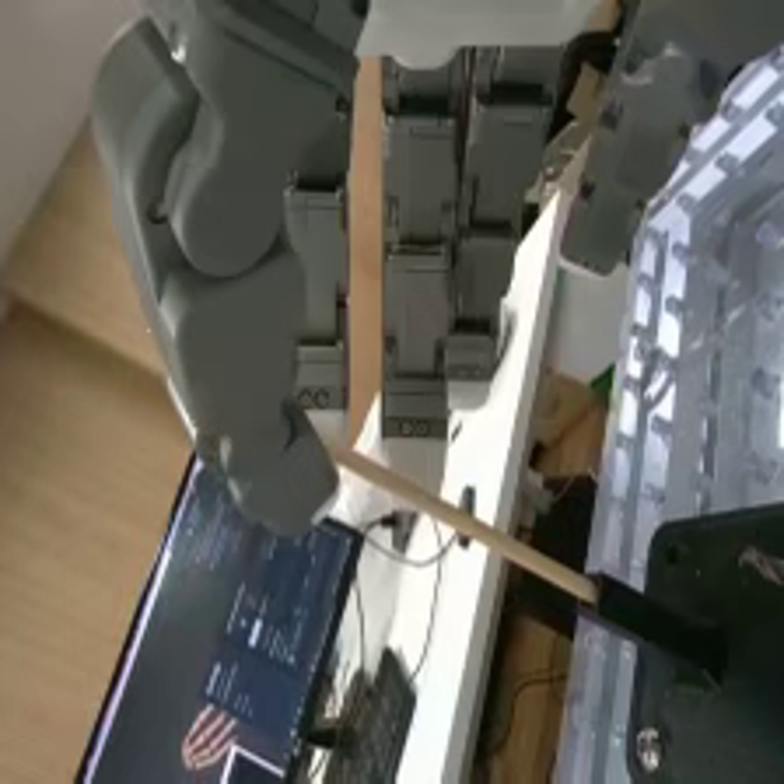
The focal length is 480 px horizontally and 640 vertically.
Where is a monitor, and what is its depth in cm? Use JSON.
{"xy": [239, 631], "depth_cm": 80.0}
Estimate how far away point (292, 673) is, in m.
0.792
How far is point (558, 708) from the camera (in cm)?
153.6
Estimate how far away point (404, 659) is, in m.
0.688
